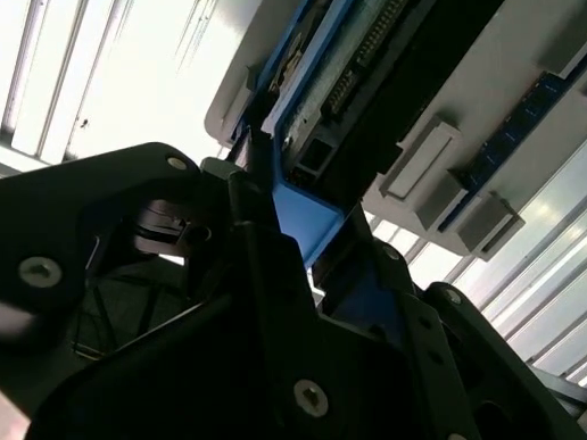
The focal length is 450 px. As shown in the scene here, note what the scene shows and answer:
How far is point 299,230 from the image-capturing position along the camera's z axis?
0.403ft

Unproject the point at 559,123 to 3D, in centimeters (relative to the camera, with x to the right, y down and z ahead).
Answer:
(15.9, -5.8, 27.6)

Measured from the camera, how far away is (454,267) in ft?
1.12

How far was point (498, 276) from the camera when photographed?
1.143 ft

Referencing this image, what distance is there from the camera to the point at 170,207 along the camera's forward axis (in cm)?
10.1

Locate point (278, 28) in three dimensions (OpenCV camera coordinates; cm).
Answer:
(-0.8, -10.4, 24.1)

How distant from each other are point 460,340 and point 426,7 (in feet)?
0.25

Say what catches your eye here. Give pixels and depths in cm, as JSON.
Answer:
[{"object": "holder", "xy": [436, 159], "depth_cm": 27.5}]

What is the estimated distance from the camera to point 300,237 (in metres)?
0.12

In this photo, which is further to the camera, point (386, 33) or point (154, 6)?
point (154, 6)

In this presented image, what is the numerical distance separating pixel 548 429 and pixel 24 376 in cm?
9.2

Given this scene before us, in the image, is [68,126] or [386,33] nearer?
[386,33]

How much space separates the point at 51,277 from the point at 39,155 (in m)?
0.25

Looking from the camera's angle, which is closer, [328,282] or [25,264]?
[25,264]

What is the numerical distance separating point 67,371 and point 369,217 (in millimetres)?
264

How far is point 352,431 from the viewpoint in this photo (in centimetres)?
7.1

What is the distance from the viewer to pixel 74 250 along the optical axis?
2.72 inches

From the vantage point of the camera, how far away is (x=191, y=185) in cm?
10.4
